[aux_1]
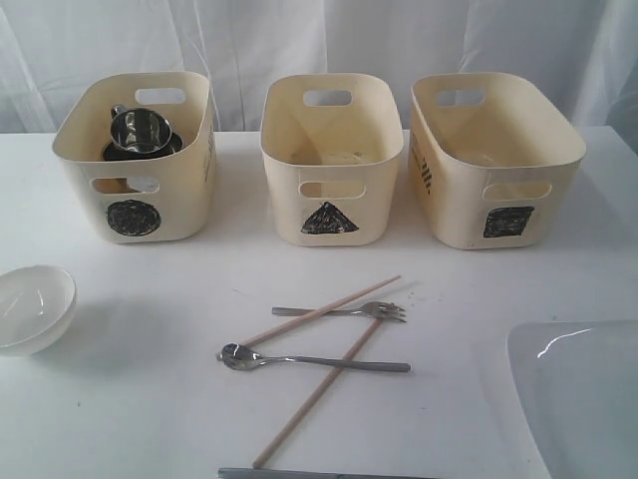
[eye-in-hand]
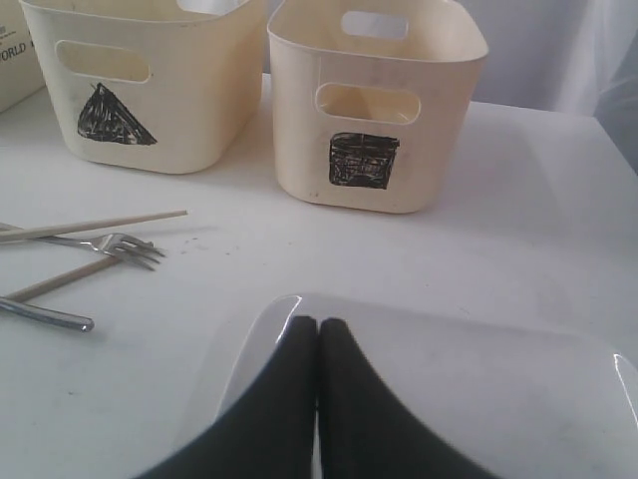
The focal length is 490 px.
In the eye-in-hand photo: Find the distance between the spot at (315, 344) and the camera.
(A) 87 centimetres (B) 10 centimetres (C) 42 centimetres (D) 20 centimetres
B
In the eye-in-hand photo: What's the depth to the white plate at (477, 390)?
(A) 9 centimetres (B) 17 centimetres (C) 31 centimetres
C
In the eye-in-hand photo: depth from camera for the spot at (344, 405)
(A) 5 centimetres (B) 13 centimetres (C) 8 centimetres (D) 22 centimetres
C
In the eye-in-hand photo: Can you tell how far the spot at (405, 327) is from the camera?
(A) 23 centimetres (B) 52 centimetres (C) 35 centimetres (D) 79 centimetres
C
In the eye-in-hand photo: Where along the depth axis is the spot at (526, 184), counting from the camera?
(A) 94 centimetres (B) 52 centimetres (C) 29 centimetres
B
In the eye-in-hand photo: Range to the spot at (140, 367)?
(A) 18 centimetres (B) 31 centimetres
B
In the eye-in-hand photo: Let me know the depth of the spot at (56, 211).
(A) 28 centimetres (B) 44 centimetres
B
